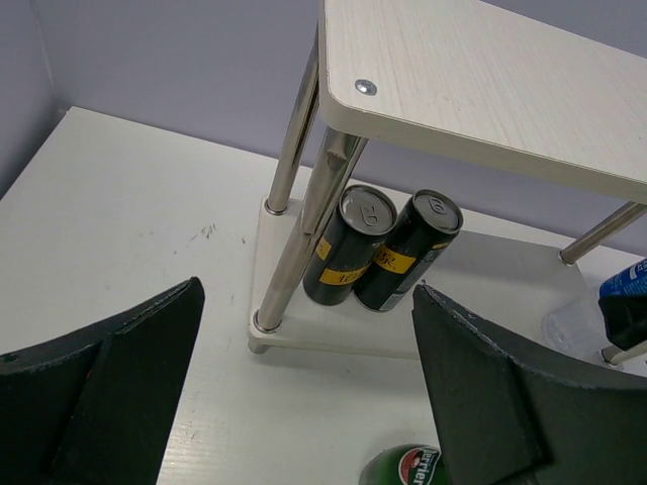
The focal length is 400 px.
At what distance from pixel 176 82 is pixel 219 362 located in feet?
1.294

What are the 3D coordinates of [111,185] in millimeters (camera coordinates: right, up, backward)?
(-286, 81, -534)

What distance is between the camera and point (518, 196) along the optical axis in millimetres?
719

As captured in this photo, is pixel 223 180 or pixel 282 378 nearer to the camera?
pixel 282 378

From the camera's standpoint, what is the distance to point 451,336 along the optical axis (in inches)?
4.21

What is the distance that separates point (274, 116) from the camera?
605 millimetres

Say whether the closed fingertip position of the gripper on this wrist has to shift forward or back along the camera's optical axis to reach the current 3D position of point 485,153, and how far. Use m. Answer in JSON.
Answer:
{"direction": "forward", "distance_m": 0.059}

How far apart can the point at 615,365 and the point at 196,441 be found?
52.6 cm

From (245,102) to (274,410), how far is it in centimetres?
42.7

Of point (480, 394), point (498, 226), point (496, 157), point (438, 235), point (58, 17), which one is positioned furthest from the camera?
point (498, 226)

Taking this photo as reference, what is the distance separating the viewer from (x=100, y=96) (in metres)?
0.578

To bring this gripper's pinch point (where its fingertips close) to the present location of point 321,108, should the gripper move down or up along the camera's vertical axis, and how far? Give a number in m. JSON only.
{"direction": "up", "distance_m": 0.086}

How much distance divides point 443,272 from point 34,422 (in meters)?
0.508

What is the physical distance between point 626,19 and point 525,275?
34.0cm

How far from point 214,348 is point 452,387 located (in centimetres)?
38.6

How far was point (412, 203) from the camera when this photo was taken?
36.6 centimetres

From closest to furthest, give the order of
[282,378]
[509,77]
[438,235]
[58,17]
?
[509,77] < [438,235] < [282,378] < [58,17]

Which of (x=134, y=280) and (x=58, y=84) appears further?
(x=58, y=84)

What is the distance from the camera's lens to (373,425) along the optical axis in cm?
45.1

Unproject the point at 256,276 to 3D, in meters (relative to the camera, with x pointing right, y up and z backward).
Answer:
(-0.074, -0.035, -0.445)

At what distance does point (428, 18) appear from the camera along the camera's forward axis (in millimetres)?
275

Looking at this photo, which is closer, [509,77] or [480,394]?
[480,394]

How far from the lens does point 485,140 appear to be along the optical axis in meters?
0.204

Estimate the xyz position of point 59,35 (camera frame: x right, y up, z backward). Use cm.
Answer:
(-34.3, 27.3, -51.1)

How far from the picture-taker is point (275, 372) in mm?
453

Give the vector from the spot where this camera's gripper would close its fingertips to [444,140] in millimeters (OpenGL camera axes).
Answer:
(68, 71, -52)

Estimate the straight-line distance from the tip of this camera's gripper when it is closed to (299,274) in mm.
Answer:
182
